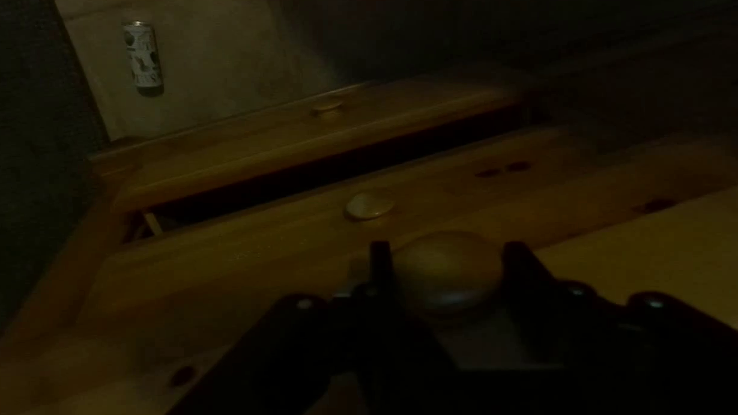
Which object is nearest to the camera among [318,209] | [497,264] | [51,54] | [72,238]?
[497,264]

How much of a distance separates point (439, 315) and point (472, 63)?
0.592 meters

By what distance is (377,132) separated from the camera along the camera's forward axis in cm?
51.8

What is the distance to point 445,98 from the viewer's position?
55.2 centimetres

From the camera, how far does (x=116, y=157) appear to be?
66.8 cm

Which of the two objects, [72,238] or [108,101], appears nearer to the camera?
[72,238]

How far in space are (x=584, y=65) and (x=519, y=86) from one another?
7.48 inches

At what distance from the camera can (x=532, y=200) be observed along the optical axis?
0.372m

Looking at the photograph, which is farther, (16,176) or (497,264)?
(16,176)

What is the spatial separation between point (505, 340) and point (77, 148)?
30.23 inches

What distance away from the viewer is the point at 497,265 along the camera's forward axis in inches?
6.27

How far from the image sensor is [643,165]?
0.386m

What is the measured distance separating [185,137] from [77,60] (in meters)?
0.194

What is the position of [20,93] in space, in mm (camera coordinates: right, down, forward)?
(-512, -168, 651)

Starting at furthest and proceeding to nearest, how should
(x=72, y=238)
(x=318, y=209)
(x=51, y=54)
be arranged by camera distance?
1. (x=51, y=54)
2. (x=72, y=238)
3. (x=318, y=209)

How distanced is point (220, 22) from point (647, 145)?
23.15 inches

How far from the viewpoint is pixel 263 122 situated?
0.613m

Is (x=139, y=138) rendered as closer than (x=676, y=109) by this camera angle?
No

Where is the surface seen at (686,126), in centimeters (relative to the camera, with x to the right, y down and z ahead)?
(31.3, -8.0, 43.7)

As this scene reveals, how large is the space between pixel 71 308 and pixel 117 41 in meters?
0.435

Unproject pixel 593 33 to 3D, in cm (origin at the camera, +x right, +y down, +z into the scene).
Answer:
(39.5, -30.7, 77.9)

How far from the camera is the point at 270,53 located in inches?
27.51

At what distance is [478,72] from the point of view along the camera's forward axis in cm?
62.5
